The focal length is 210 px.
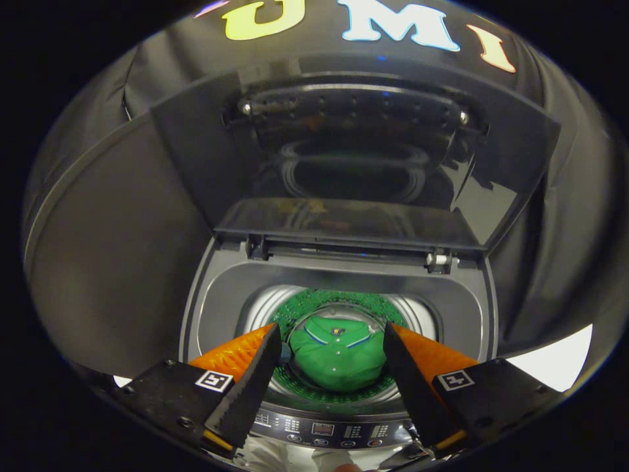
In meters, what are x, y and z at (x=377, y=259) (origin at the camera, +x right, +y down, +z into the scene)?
(0.076, 0.032, 0.249)

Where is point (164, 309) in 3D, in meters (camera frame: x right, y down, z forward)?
(-0.191, 0.100, 0.204)

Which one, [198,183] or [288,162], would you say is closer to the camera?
[288,162]

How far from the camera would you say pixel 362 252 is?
25.2cm

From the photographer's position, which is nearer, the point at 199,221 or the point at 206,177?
the point at 206,177

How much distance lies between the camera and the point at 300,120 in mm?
137

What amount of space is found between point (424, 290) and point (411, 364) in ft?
0.646

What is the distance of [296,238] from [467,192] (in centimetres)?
19.9

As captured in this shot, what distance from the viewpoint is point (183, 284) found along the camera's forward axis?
0.242 m

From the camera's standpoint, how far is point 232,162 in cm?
18.1

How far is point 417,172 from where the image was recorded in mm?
159

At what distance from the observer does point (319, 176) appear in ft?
0.610

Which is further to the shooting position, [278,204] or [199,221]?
[199,221]

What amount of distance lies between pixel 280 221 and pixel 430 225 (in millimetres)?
172

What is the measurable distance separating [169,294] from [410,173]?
0.306 m

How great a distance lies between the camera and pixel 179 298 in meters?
0.230

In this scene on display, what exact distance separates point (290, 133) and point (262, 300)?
0.260 metres

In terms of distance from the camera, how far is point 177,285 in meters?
0.233

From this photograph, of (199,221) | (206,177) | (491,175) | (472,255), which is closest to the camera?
(491,175)

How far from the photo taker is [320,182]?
19.2 cm

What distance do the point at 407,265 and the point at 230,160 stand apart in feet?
0.775

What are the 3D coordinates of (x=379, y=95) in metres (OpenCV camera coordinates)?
(0.038, -0.107, 0.107)

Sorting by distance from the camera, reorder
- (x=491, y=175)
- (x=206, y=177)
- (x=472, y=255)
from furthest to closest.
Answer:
(x=472, y=255)
(x=206, y=177)
(x=491, y=175)
